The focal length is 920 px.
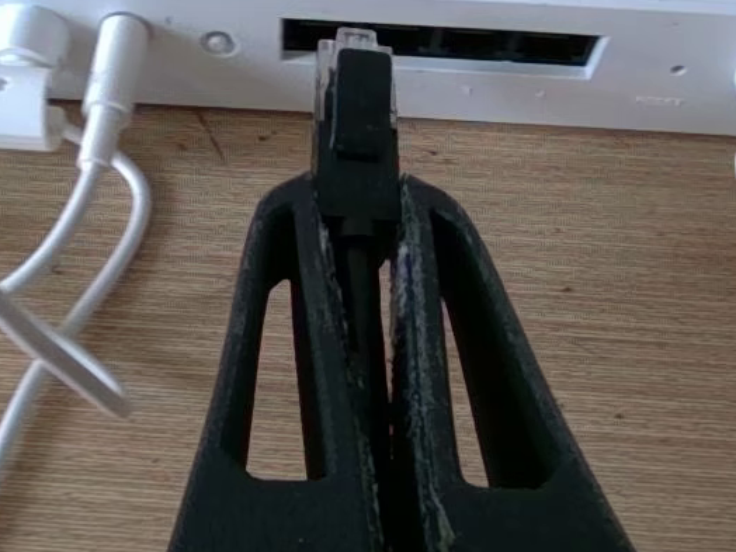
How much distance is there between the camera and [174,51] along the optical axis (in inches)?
6.59

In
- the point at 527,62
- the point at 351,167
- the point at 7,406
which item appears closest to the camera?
the point at 351,167

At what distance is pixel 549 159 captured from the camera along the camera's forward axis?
0.600 feet

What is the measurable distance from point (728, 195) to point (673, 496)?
0.062 meters

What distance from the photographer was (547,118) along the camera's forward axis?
0.590ft

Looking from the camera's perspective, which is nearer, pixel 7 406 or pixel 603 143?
pixel 7 406

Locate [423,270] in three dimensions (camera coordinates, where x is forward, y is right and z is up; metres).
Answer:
(0.105, 0.006, 0.001)

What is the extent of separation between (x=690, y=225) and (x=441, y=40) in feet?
0.193

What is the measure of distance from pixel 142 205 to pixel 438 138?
6.0cm

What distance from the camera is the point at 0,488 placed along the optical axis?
0.144m

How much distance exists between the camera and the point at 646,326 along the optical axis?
0.551 feet

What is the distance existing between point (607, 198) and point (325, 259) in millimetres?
89

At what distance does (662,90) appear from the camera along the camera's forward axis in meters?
0.175

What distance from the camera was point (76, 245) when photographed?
0.540ft

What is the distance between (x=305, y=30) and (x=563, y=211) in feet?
0.196

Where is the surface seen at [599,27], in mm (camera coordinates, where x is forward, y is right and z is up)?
(160, 39, 43)

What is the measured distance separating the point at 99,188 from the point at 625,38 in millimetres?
100

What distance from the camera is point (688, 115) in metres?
0.180

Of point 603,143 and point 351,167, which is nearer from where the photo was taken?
point 351,167

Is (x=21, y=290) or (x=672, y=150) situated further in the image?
(x=672, y=150)

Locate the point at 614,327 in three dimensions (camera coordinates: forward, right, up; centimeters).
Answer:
(16.7, 4.3, -0.9)

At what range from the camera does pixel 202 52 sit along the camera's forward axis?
0.549 feet

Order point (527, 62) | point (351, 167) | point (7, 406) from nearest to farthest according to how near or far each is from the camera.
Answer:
point (351, 167) < point (7, 406) < point (527, 62)
